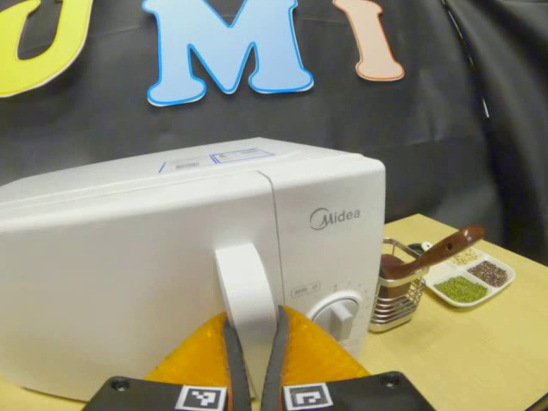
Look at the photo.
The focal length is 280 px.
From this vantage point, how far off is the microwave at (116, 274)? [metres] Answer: 0.129
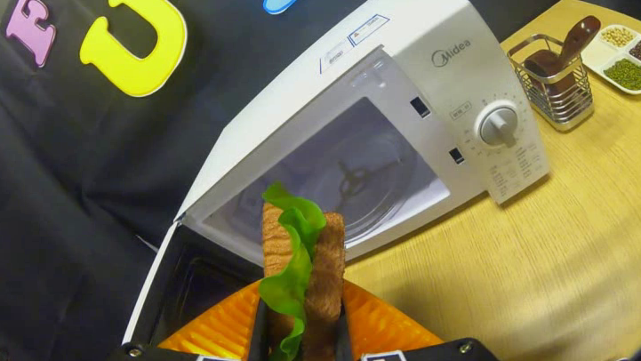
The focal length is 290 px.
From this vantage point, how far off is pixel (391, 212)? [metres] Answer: 0.354
